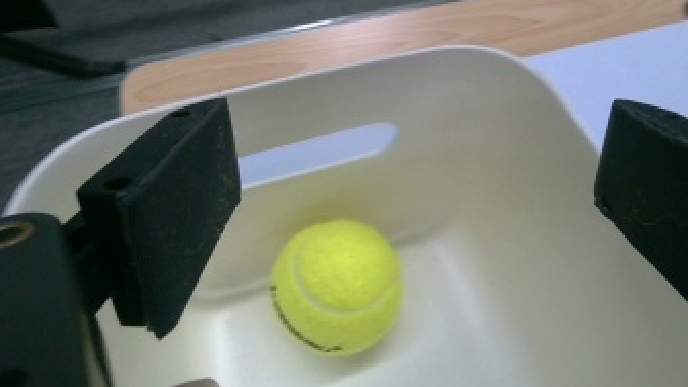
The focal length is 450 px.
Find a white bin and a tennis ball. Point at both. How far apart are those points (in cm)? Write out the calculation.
White bin: at (543, 322), depth: about 21.4 cm
Tennis ball: at (336, 275), depth: about 21.3 cm
Difference in the image plane: about 10.2 cm
Depth difference = 21.4 - 21.3 = 0.1 cm
Distance = sqrt(difference in the image plane^2 + depth difference^2) = sqrt(10.2^2 + 0.1^2) = 10.2 cm
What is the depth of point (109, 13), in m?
1.32
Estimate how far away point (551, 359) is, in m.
0.21
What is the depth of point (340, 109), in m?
0.18
